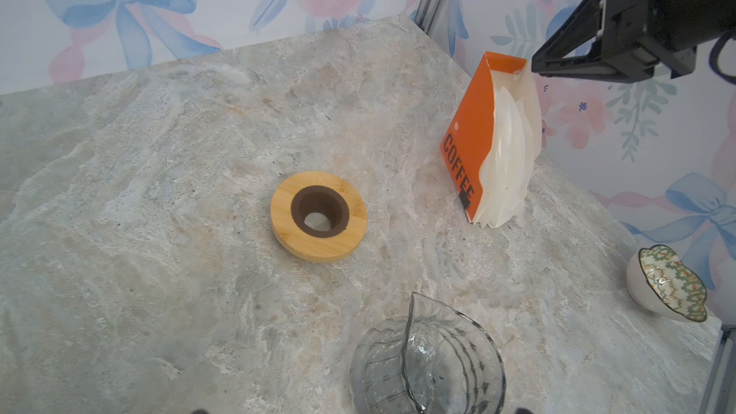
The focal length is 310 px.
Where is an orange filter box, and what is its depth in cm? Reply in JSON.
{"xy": [467, 141], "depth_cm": 38.4}
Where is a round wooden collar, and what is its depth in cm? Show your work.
Pixel: (309, 192)
Edges: (271, 216), (367, 216)
Size in the image = 367 - 271 = 96 px
Actual size ≈ 9.8 cm
Depth = focal length * actual size / size in the image = 310 * 9.8 / 96 = 31.6 cm
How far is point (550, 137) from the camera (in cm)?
56.3
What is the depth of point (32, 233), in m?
0.27
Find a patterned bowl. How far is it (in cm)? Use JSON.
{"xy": [659, 270], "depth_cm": 42.9}
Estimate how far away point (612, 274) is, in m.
0.43
